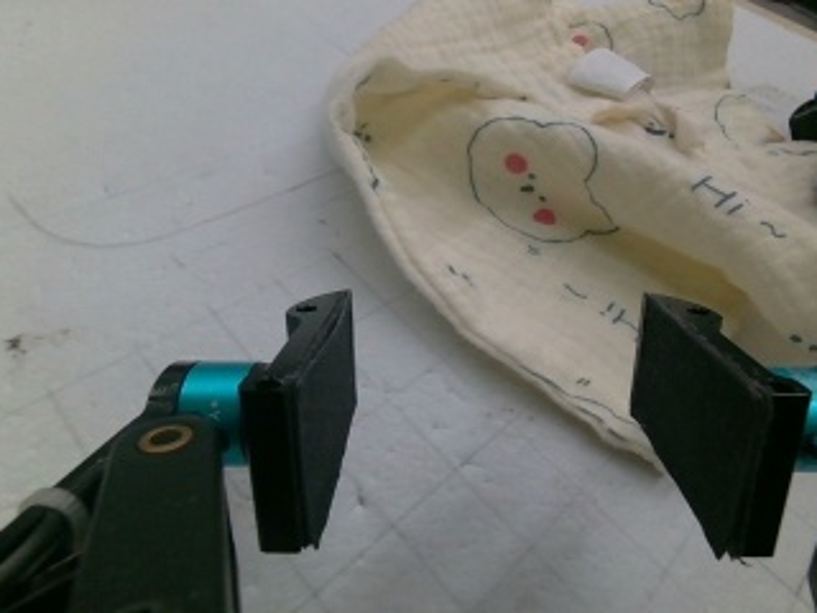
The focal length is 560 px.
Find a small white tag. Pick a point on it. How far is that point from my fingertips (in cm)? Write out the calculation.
Where the fingertips would meet: at (489, 343), depth ~ 11.4 cm
Small white tag: at (606, 72), depth ~ 24.1 cm
Ahead = object depth - fingertip depth = 24.1 - 11.4 = 12.7 cm
Right of the fingertips ~ 6.2 cm
Down from the fingertips ~ -10.9 cm
Straight-line distance = sqrt(ahead**2 + right**2 + down**2) = sqrt(12.7**2 + 6.2**2 + (-10.9)**2) = 17.8 cm
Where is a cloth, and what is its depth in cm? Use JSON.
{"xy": [562, 197], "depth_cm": 18.7}
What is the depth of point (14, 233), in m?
0.151
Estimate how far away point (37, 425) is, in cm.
11.9
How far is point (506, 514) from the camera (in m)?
0.125
